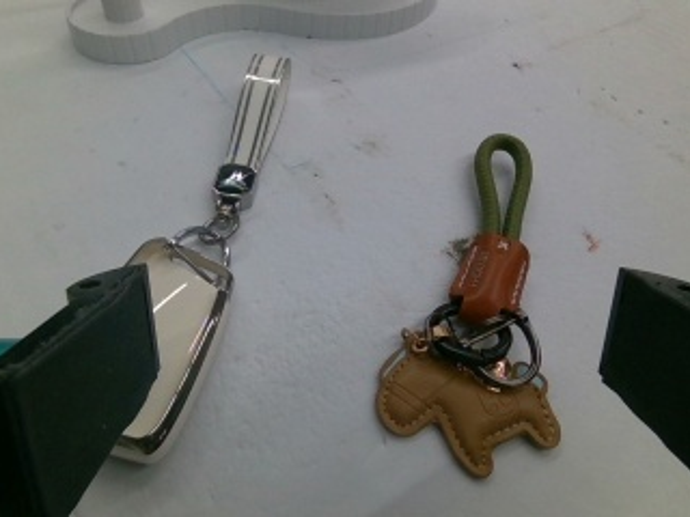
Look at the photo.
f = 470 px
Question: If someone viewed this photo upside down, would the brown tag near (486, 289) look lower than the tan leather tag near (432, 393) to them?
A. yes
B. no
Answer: A. yes

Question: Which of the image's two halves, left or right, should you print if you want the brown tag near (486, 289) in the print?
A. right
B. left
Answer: A. right

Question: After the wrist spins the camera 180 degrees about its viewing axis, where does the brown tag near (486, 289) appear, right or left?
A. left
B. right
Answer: A. left

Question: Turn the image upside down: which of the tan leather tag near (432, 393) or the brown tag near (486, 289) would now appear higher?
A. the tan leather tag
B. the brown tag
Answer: A. the tan leather tag

